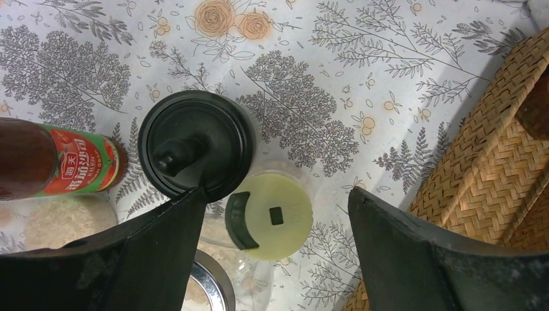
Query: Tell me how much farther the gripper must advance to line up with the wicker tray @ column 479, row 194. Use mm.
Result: Roughly 50 mm
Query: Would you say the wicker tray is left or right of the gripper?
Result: Right
